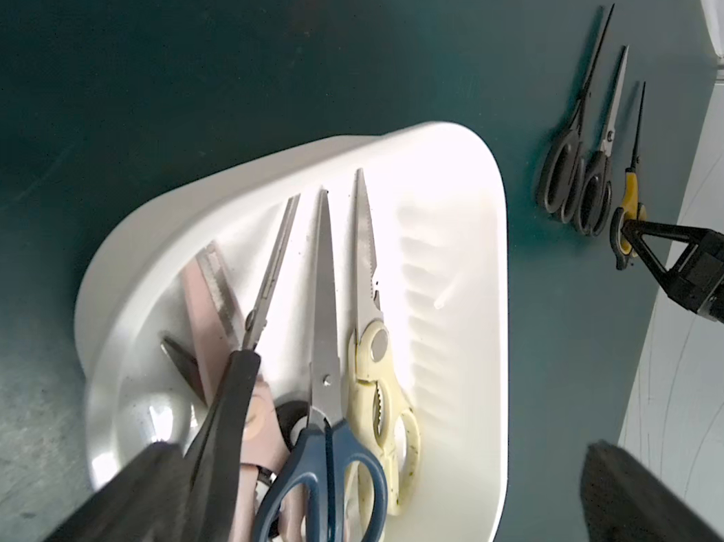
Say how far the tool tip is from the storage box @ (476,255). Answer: Approx. 12.6 cm
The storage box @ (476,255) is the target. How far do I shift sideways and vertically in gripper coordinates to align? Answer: Right: 4.0 cm; down: 2.3 cm
